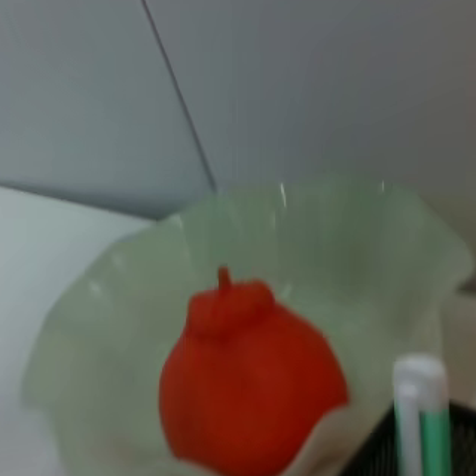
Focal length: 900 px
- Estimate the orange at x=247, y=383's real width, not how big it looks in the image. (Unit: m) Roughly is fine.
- Maybe 0.08 m.
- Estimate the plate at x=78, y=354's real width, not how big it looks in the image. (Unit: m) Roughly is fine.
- Maybe 0.21 m.
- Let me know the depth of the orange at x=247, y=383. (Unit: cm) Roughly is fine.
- Approximately 38 cm.
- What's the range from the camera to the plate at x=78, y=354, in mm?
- Roughly 466 mm.
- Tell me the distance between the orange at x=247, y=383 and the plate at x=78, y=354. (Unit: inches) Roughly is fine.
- Roughly 5 in.
